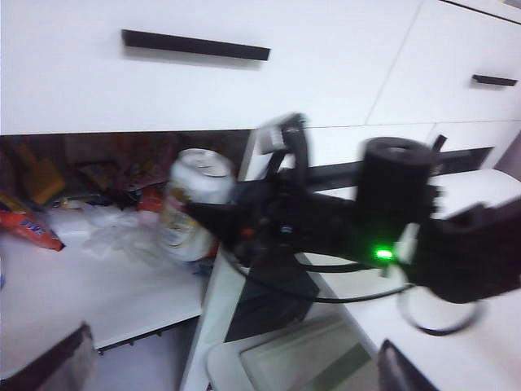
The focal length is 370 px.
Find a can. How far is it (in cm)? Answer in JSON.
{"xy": [201, 178], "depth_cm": 37.1}
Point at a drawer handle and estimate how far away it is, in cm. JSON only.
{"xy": [134, 38], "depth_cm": 33.2}
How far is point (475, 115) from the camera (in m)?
0.758
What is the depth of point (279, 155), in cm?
35.5
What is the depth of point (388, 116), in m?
0.615
